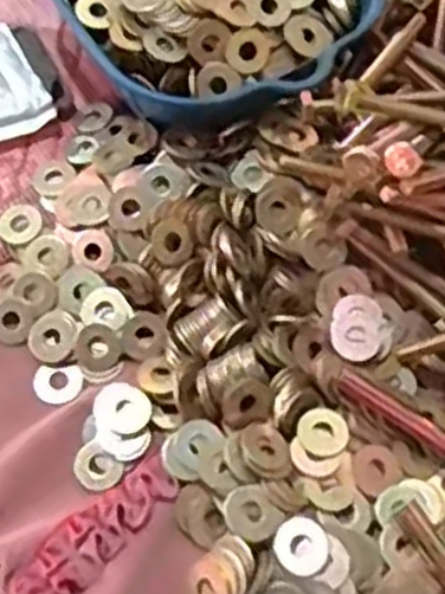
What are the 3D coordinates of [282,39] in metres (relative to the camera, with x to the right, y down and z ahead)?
(0.034, -0.145, 0.517)

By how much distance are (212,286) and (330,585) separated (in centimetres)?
15.3

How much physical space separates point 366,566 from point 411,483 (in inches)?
1.87

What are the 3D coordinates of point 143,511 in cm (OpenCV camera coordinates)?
(-3.8, 10.1, 45.8)

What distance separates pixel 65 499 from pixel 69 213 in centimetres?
15.5

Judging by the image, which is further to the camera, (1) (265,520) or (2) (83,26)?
(2) (83,26)

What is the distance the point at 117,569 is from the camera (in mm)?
448

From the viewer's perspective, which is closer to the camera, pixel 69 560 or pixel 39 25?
pixel 69 560

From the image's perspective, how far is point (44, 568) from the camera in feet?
1.453

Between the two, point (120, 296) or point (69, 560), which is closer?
point (69, 560)

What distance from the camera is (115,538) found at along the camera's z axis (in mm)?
451

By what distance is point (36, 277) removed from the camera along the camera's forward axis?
507mm

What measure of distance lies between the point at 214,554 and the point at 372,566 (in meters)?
0.072

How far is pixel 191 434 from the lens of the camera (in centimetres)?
47.0

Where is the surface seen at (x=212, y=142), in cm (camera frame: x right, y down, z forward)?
(-0.6, -8.7, 52.4)

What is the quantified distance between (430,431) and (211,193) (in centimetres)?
16.6

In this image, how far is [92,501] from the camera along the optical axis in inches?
18.31

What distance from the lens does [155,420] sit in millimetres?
480

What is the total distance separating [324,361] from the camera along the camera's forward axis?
491 mm

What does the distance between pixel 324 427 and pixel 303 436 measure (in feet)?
0.039

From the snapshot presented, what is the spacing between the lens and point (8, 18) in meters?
0.595

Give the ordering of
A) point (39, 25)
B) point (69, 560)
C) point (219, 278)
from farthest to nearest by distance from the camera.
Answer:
point (39, 25), point (219, 278), point (69, 560)

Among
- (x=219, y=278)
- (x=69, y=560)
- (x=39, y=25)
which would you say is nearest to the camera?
(x=69, y=560)
